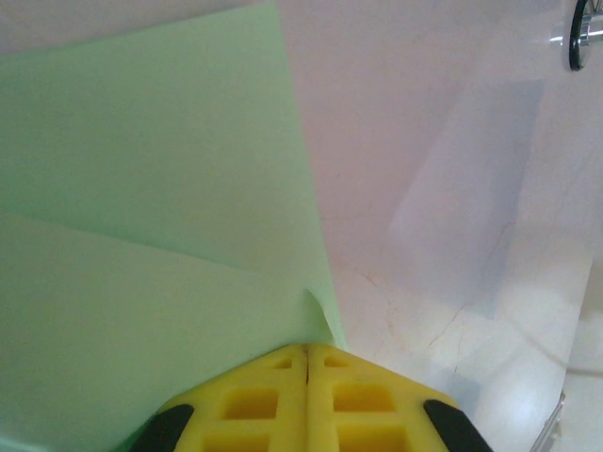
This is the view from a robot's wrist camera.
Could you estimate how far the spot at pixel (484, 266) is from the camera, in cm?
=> roughly 18.4 cm
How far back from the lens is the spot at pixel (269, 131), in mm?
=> roughly 74 mm
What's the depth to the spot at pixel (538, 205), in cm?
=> roughly 23.9 cm
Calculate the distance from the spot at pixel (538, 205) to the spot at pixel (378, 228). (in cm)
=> roughly 18.6 cm
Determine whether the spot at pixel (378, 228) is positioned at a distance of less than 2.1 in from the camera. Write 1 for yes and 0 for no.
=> 0
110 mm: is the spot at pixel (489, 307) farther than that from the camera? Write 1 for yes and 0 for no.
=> 1
